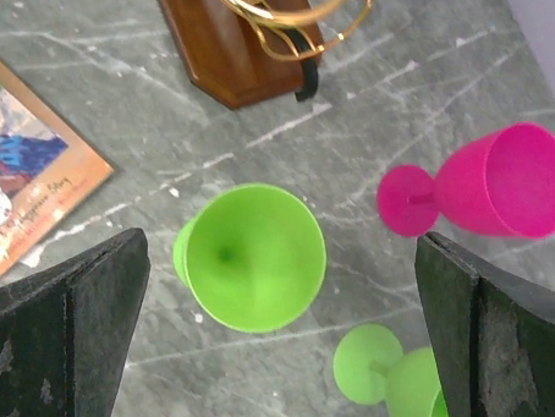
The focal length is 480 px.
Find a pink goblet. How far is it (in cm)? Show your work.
Location: (506, 185)
Opposite edges: (475, 232), (476, 139)
Apparent size = sqrt((476 - 475)^2 + (232 - 139)^2) = 93 px
True size: about 7.0 cm
Depth = focal length * true size / apparent size = 480 * 7.0 / 93 = 36.1 cm
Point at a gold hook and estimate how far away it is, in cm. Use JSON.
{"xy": [300, 18], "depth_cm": 16.2}
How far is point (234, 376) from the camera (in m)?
0.42
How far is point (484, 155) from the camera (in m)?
0.33
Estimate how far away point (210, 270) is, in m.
0.36
